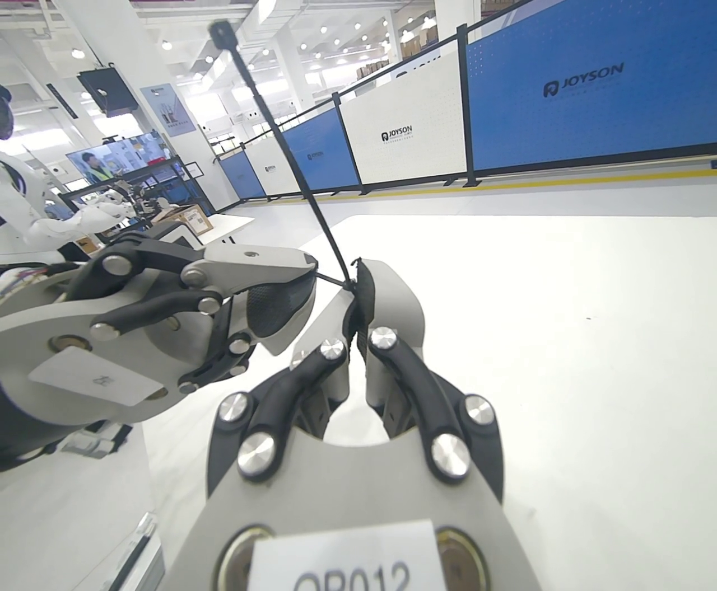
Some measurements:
Of point <112, 282> and point <663, 437>, which lies nearer to the camera? Answer in a sentence.
For point <112, 282> versus point <663, 437>, closer to the camera is point <112, 282>.
Determine whether point <540, 78> or point <619, 60> is closer to the camera. Answer in a sentence.
Of point <619, 60> and point <540, 78>, the one nearer the lens is point <619, 60>.
Give me the depth of point <361, 244>. Answer in a sentence.
Point <361, 244> appears at a camera distance of 0.51m.
How distant is point <540, 78> from point <112, 282>? Answer in a sentence.
Point <112, 282> and point <540, 78> sit about 2.01m from each other.
point <154, 111> vs point <404, 144>, which is further away
Answer in a sentence.
Of point <154, 111> and point <404, 144>, the more remote from the camera is point <154, 111>.
Point <404, 144> is how far from point <154, 111>? Answer in a sentence.
The estimated distance from point <404, 144> to point <154, 111> is 3.10m.
